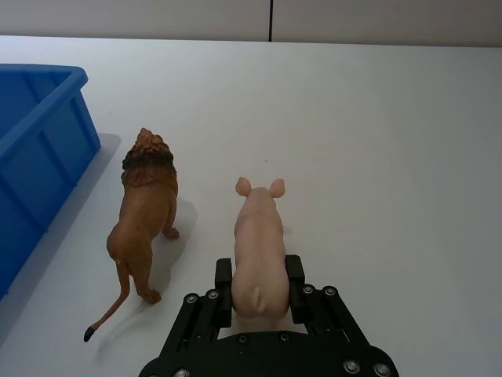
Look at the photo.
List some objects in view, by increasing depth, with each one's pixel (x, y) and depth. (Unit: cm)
1. brown lion figurine: [149, 178]; 18.9 cm
2. blue plastic bin: [49, 137]; 22.0 cm

